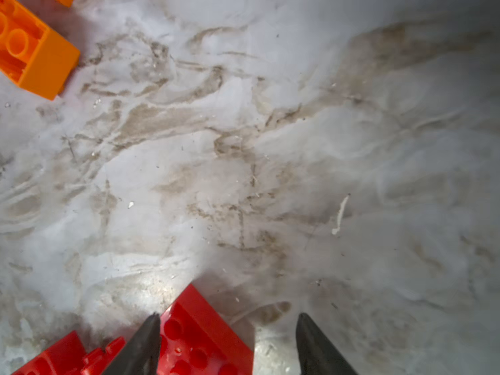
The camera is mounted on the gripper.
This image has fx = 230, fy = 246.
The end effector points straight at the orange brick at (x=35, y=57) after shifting 9 centimetres left and 10 centimetres up.
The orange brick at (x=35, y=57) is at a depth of 11 centimetres.
